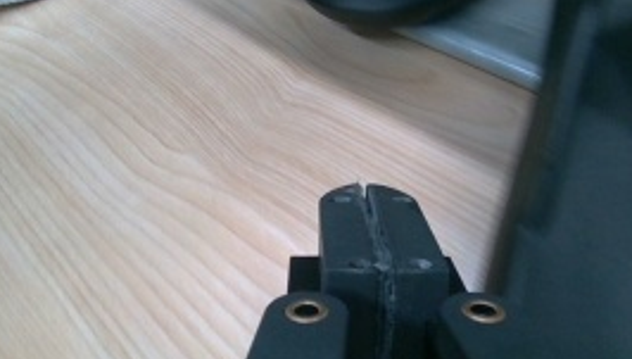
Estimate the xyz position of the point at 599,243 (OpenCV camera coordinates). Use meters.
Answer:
(0.091, 0.021, 0.163)

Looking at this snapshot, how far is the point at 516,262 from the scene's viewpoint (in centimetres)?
16.5

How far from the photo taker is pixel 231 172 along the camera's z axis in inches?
8.74

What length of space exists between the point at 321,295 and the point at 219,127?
178 millimetres

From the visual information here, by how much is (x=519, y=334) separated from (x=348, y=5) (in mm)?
178

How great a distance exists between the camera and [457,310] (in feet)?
0.233

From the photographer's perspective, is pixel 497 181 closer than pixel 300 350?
No

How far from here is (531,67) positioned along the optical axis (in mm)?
205

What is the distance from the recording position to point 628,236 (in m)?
0.162

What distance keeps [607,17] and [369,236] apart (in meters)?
0.184

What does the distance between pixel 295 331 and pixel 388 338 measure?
0.058 feet

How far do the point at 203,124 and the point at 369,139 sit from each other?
0.082m

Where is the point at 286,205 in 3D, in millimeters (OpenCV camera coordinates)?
(-12, 10, 204)

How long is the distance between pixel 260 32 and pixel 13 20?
197mm

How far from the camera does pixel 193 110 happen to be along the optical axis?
9.92 inches

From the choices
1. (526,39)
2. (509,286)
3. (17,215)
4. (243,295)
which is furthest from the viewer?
(17,215)

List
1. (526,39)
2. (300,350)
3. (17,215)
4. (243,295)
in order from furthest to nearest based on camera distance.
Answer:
1. (17,215)
2. (526,39)
3. (243,295)
4. (300,350)

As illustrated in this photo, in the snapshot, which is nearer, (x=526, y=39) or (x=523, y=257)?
(x=523, y=257)

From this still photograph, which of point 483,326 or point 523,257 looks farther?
point 523,257

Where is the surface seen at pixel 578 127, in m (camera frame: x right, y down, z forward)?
(0.096, -0.019, 0.189)

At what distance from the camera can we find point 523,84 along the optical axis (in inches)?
8.15

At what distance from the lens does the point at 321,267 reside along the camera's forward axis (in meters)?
0.080

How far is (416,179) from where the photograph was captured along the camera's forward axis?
196 millimetres
